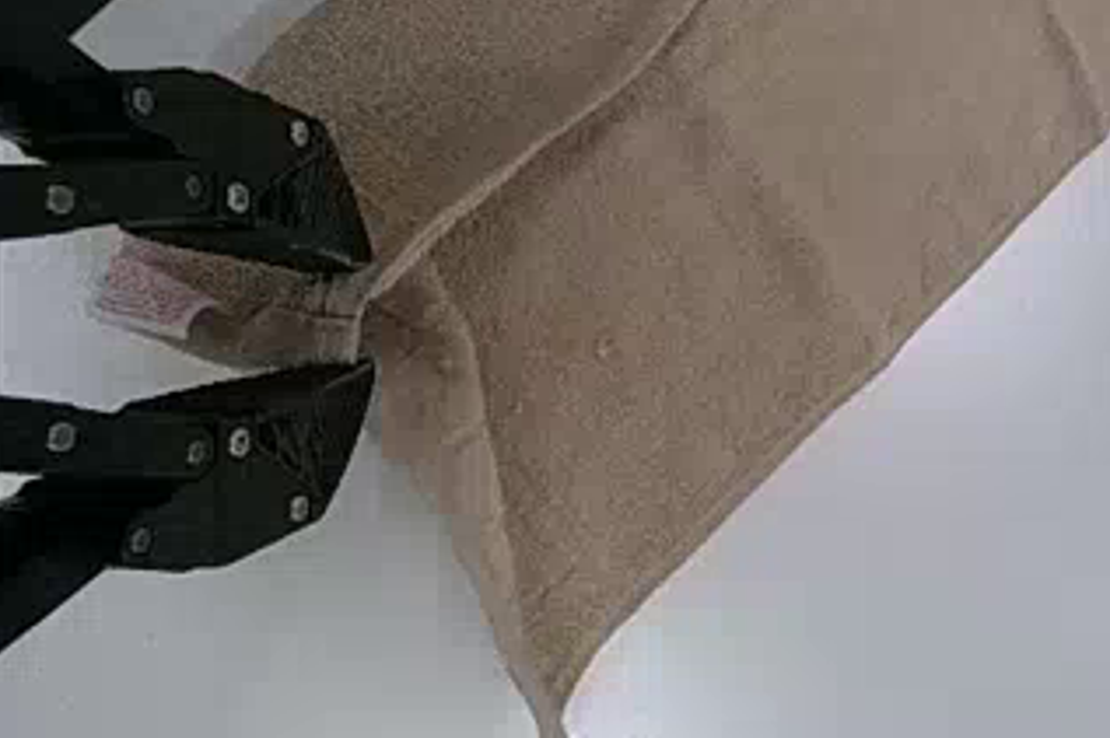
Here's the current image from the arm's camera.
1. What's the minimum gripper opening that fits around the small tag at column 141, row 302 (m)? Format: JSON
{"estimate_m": 0.017}
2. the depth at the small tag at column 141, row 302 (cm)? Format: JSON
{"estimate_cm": 21.4}
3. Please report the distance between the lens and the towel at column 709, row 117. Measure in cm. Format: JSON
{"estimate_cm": 29.6}
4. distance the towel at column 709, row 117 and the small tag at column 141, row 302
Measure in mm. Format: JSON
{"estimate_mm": 202}
